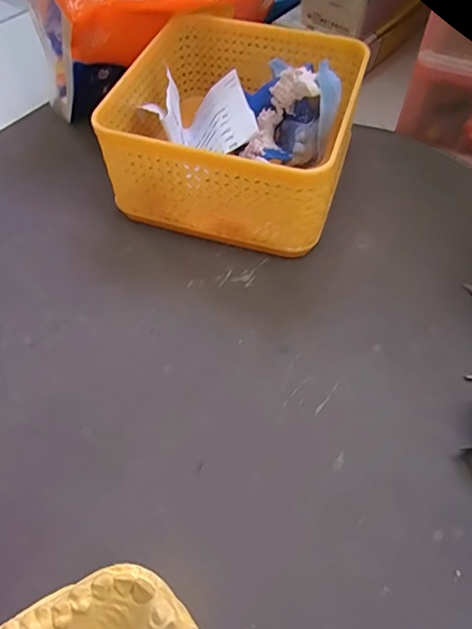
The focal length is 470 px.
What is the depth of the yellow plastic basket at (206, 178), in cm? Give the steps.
Edges: (94, 110), (343, 168)
Physical size ~ 15.8 cm
Apparent size = sqrt((343 - 94)**2 + (168 - 110)**2) = 256 px
Distance = focal length * physical size / apparent size = 470 * 15.8 / 256 = 29.0 cm
